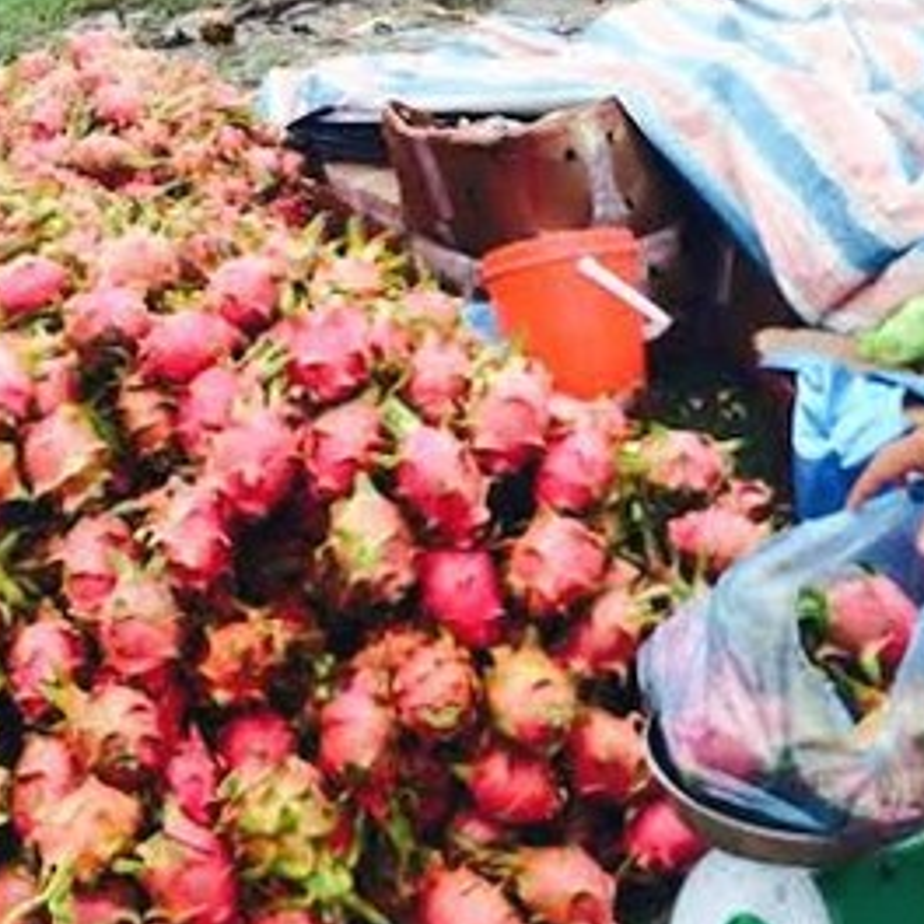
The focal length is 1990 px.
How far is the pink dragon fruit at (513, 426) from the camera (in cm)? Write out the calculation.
Endpoints: (516, 364), (516, 472)
Physical size ≈ 13.2 cm
Size in pixels = 472 - 364 = 108 px
Depth = focal length · physical size / size in pixels = 1990 · 13.2 / 108 = 243.2 cm
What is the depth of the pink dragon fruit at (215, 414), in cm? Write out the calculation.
Endpoints: (243, 378), (180, 446)
Physical size ≈ 11.3 cm
Size in pixels = √((243 - 180)² + (446 - 378)²) = 93 px
Depth = focal length · physical size / size in pixels = 1990 · 11.3 / 93 = 241.8 cm
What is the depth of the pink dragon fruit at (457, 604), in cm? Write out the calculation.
Endpoints: (466, 548), (466, 645)
Physical size ≈ 11.5 cm
Size in pixels = 645 - 548 = 97 px
Depth = focal length · physical size / size in pixels = 1990 · 11.5 / 97 = 235.9 cm
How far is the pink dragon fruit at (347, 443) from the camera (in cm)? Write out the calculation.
Endpoints: (342, 404), (342, 495)
Physical size ≈ 10.8 cm
Size in pixels = 495 - 404 = 91 px
Depth = focal length · physical size / size in pixels = 1990 · 10.8 / 91 = 236.2 cm
